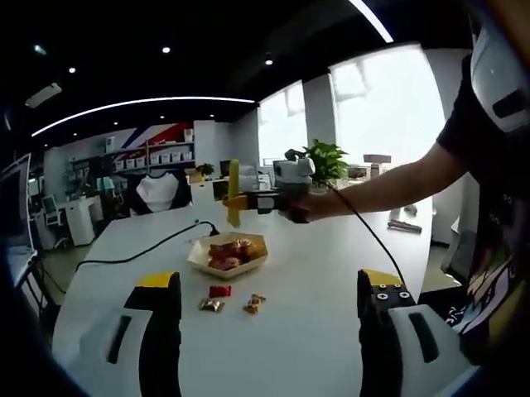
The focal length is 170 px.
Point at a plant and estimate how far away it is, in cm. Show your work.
Pixel: (326, 155)
Edge pixels: (305, 147), (343, 177)
Size in the image = sqrt((343 - 305)^2 + (177 - 147)^2) = 48 px
Real size ≈ 28.1 cm
Distance = focal length * real size / size in the image = 170 * 28.1 / 48 = 99.5 cm
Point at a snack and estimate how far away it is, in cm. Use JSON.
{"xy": [209, 305], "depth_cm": 24.8}
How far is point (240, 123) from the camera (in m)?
4.770
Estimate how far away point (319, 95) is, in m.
2.517
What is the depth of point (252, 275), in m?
0.354
